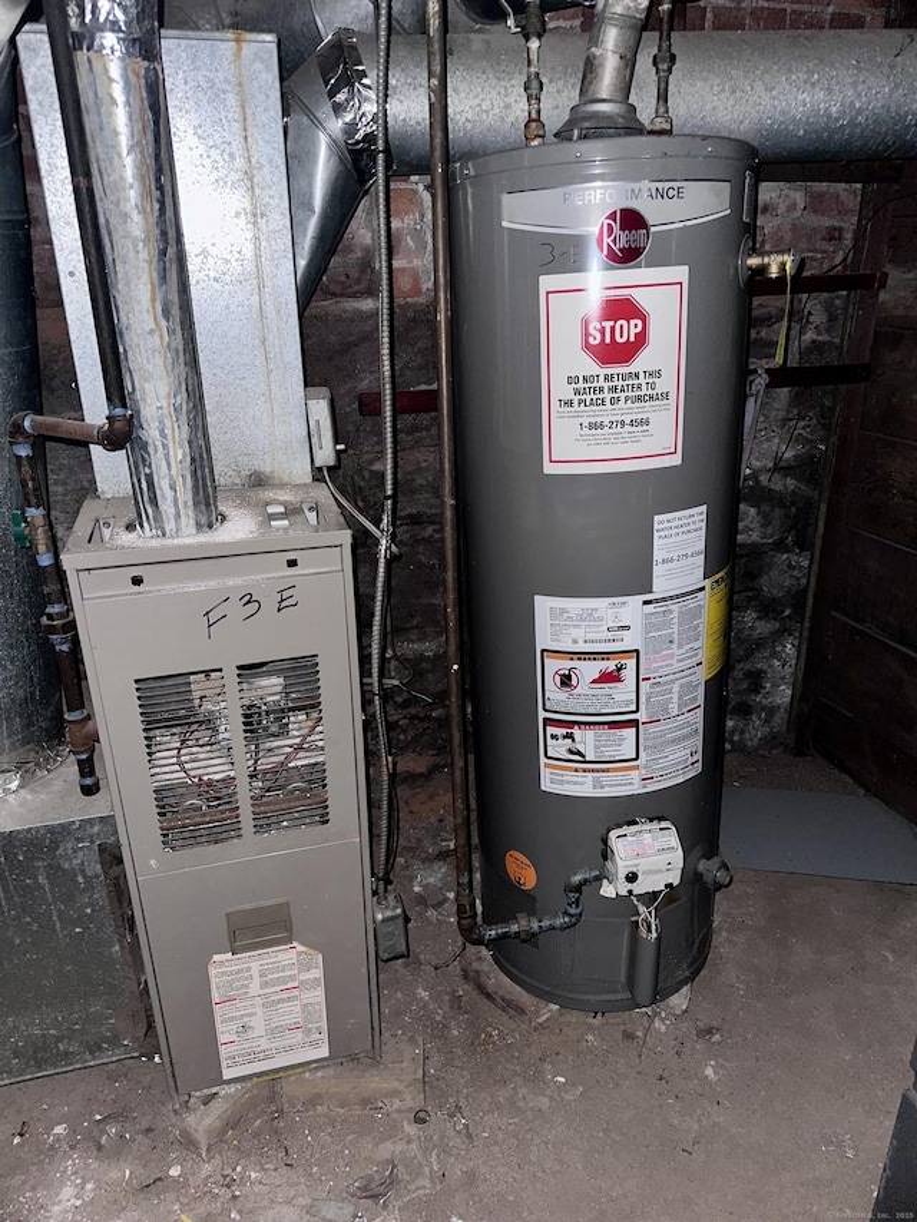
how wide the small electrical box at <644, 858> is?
Around 0.12 metres.
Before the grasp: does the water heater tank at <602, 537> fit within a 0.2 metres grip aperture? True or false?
False.
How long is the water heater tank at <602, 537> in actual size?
Around 1.30 metres.
